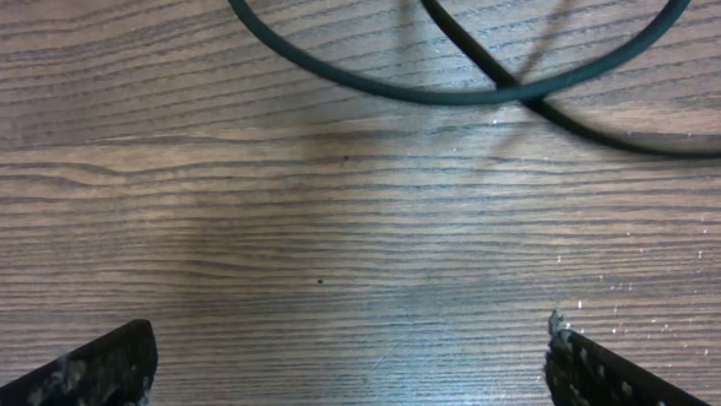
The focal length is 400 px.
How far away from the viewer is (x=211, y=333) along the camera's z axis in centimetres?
17.9

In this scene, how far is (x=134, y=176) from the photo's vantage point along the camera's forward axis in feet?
0.56

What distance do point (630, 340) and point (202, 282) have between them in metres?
0.19

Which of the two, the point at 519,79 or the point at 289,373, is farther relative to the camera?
the point at 289,373

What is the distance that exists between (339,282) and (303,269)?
0.65 inches

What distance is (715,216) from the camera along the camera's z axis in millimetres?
164

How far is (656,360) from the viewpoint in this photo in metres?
0.17

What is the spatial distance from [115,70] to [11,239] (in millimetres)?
91

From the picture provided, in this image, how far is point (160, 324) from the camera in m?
0.18

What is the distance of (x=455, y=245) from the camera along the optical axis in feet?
0.56

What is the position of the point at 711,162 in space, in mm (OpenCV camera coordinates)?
(143, -16, 161)

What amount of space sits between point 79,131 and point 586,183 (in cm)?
21.5

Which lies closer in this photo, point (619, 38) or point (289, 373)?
point (619, 38)

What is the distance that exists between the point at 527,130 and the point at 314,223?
0.316ft

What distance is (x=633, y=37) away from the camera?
0.16 metres

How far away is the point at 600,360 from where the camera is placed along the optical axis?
7.7cm

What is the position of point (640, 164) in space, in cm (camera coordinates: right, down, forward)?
(11.5, -1.6, 16.2)

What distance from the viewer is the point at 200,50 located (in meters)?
0.16

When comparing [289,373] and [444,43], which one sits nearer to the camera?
[444,43]

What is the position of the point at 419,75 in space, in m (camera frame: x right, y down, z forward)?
(0.024, -0.051, 0.161)

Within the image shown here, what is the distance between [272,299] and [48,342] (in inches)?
4.29
